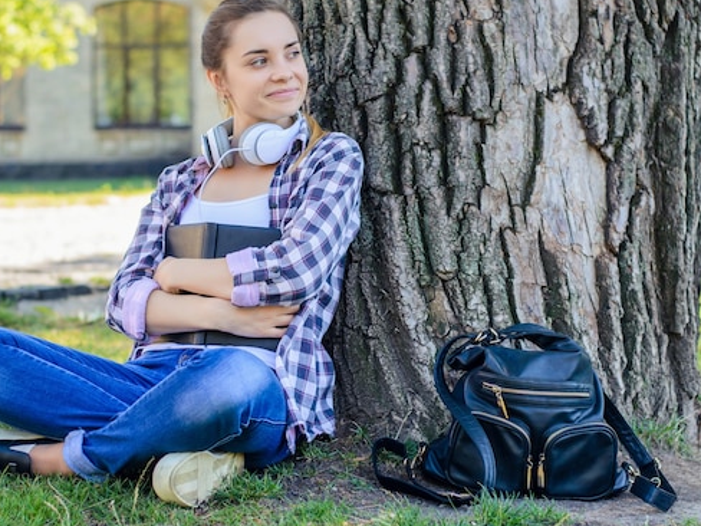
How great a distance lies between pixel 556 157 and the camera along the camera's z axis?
3.56 meters

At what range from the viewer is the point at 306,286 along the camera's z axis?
3346mm

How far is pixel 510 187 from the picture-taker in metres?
3.55

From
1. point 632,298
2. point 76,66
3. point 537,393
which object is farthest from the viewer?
point 76,66

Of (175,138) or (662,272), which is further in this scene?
(175,138)

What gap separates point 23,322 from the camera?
21.8 ft

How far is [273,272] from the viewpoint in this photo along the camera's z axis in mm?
3319

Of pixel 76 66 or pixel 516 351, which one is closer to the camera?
pixel 516 351

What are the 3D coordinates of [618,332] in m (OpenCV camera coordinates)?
(0.80, 0.21, 3.68)

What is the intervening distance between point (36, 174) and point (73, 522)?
20682 mm

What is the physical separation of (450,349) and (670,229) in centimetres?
76

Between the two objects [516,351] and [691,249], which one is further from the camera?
[691,249]

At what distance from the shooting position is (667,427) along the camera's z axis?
12.3ft

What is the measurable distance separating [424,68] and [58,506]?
161cm

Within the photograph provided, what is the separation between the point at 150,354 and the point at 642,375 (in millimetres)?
1491

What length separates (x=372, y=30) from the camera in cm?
363

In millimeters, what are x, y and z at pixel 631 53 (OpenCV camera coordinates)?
(817, -608, 3569)

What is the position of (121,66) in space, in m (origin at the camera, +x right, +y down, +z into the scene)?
(-4.51, -3.86, 23.84)

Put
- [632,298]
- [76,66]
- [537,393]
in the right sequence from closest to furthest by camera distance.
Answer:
[537,393], [632,298], [76,66]

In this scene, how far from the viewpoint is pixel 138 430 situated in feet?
10.4

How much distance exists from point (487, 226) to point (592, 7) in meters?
0.70

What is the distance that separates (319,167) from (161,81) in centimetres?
2117

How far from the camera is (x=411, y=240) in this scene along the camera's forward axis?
361 cm
